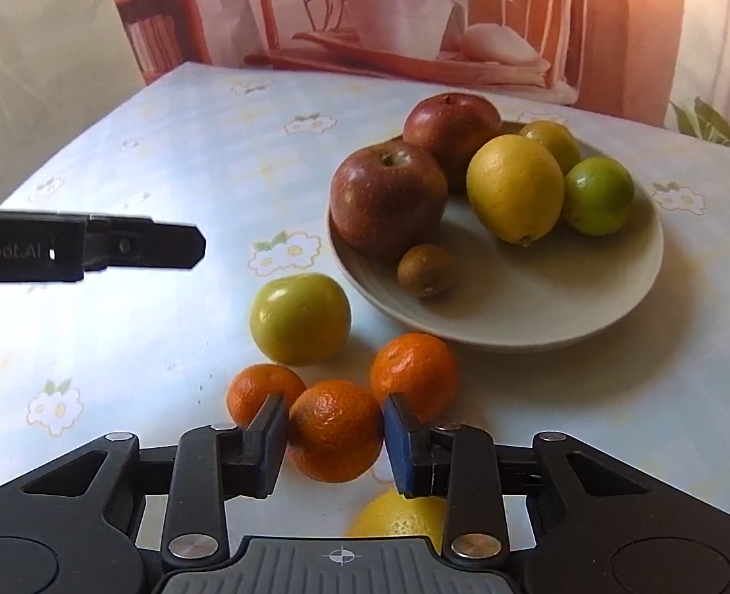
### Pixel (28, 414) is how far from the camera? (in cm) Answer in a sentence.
Measured from the camera, pixel (28, 414) is 23.9 centimetres away.

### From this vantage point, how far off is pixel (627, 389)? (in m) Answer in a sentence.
Measured from the camera, pixel (627, 389) is 0.211 metres away.

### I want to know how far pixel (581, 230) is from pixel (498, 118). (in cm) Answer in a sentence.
From pixel (581, 230) to pixel (498, 118) it is 8.9 centimetres.

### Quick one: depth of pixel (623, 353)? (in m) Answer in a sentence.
From the lens, pixel (623, 353) is about 0.224 metres away.

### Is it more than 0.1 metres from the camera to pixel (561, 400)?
Yep

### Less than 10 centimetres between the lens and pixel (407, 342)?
Nope

